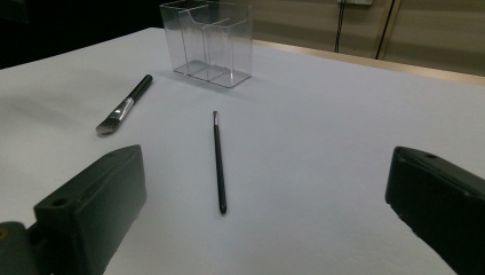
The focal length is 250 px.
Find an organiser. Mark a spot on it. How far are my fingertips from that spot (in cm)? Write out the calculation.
Where the fingertips would meet: at (261, 151), depth ~ 11.2 cm
Organiser: at (207, 25), depth ~ 31.7 cm
Ahead = object depth - fingertip depth = 31.7 - 11.2 = 20.5 cm
Right of the fingertips ~ -5.3 cm
Down from the fingertips ~ -14.9 cm
Straight-line distance = sqrt(ahead**2 + right**2 + down**2) = sqrt(20.5**2 + (-5.3)**2 + (-14.9)**2) = 25.9 cm
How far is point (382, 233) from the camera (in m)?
0.171
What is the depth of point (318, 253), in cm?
16.2
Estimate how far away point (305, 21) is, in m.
1.439
